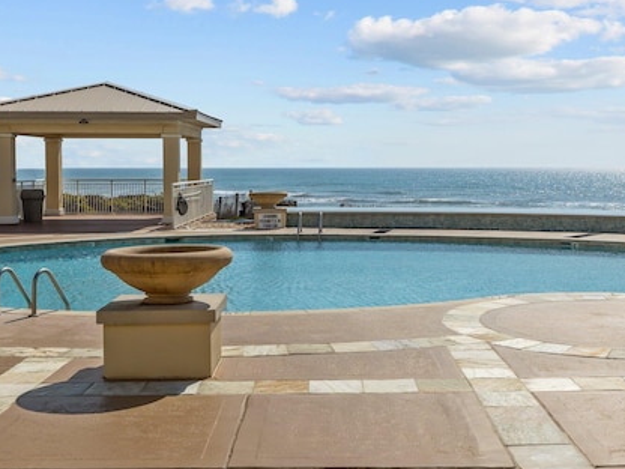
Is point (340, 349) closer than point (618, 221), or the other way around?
point (340, 349)

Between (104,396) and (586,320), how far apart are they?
5290mm

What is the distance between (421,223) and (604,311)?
43.1 feet

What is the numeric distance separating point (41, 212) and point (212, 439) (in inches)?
748

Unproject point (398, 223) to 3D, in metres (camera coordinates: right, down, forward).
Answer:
(2.59, -0.34, 21.89)

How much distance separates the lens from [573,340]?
7219mm

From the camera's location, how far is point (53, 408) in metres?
5.35

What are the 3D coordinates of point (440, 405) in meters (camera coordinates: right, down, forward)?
(0.92, 1.22, 5.25)

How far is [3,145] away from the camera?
71.3ft

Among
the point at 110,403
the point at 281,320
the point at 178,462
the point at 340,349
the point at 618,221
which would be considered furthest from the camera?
the point at 618,221

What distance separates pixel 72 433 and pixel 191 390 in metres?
1.07

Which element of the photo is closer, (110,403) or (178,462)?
(178,462)

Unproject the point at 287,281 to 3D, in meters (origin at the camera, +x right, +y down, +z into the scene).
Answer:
(-0.43, 0.84, 13.18)

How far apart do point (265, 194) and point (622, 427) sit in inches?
641

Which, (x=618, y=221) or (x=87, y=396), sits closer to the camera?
(x=87, y=396)

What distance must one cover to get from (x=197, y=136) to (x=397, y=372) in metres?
19.4

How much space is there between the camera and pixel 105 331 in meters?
5.99

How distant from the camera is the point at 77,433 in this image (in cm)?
483

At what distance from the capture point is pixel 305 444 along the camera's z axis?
14.9ft

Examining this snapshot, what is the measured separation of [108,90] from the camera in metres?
23.7

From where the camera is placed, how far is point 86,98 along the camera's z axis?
22721 millimetres

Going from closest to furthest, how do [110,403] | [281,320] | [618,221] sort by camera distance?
[110,403], [281,320], [618,221]

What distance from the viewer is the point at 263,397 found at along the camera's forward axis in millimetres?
5488
